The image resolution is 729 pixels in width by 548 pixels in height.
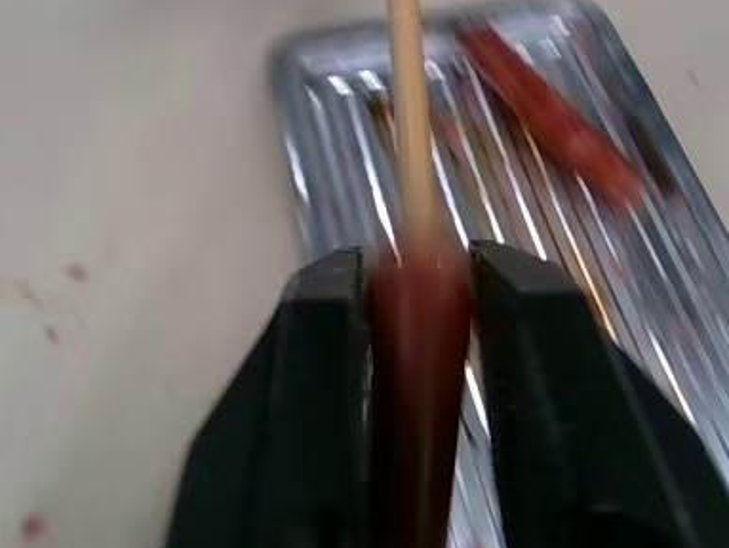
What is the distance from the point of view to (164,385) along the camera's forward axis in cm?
23.2

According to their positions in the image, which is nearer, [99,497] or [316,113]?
[99,497]

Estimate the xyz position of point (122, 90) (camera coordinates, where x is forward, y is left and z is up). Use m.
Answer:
(0.276, 0.089, 0.068)

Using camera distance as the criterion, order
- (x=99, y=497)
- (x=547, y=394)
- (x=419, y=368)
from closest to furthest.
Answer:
(x=547, y=394) → (x=419, y=368) → (x=99, y=497)

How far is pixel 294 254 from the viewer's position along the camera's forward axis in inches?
9.84

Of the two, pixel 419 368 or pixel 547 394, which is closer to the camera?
pixel 547 394

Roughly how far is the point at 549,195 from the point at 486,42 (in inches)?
2.44

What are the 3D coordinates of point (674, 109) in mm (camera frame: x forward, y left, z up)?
(277, -117, 62)

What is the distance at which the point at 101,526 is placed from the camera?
0.217m

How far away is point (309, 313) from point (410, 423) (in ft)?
0.072

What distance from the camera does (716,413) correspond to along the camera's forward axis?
22.7 cm

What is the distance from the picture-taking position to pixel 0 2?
0.962 ft

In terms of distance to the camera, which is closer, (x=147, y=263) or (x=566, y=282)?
(x=566, y=282)

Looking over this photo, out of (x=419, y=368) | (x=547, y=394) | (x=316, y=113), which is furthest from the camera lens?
(x=316, y=113)

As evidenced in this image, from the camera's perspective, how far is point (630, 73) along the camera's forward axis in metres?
0.275

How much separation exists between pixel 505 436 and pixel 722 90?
0.822 feet

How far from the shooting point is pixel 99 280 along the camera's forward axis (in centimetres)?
24.6

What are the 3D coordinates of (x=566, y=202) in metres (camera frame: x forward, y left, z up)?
(0.256, -0.069, 0.025)

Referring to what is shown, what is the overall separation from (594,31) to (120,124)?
0.181 m

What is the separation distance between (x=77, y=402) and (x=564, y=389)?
0.194 m

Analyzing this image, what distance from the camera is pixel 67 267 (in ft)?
0.811

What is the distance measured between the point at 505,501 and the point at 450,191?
0.185 metres

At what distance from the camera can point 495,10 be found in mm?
288
